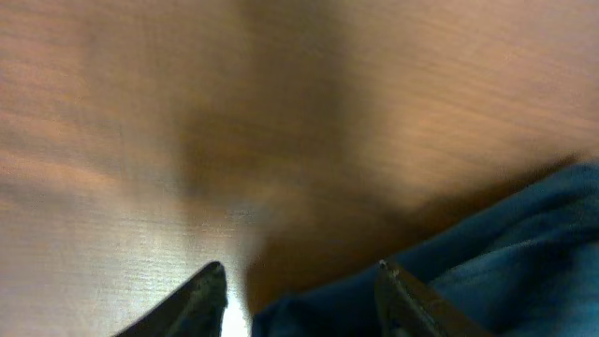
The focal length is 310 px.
How far to the side of the end effector does the navy garment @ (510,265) lie (centimeters)? -> right by 10.5
By how much should the gripper move forward to bring its tips level with the navy garment (centimeters)? Just the number. -> 4.3
